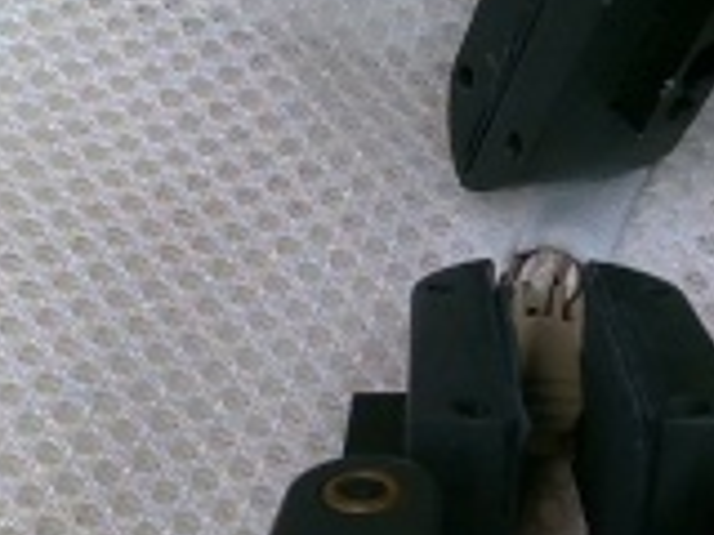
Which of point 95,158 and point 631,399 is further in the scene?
point 95,158

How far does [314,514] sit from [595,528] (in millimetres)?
33

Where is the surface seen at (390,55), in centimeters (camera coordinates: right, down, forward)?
(0.5, -2.8, 13.1)

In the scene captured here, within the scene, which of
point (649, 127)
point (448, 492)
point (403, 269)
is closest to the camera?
point (448, 492)

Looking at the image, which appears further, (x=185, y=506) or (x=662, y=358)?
(x=185, y=506)

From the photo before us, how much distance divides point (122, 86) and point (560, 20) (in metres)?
0.062

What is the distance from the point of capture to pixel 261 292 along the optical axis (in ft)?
0.392

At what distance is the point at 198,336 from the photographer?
0.118 meters

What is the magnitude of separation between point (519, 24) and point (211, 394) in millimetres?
54

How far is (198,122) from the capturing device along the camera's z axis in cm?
12.9

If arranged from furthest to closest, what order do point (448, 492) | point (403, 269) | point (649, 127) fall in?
point (403, 269), point (649, 127), point (448, 492)

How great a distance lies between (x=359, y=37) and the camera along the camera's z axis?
132 mm

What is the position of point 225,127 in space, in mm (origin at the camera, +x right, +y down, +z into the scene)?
(-16, -18, 128)

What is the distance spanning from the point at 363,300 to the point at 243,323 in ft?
0.048

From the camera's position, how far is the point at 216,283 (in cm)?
12.0

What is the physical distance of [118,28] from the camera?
0.443ft

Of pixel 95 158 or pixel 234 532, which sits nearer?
pixel 234 532

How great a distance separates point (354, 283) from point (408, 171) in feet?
0.055

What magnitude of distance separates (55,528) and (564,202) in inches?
2.71

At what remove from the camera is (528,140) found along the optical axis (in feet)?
0.333

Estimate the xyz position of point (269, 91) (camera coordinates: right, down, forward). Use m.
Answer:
(-0.011, -0.023, 0.130)

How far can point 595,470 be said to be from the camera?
0.081 meters

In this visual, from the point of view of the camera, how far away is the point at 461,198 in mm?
122
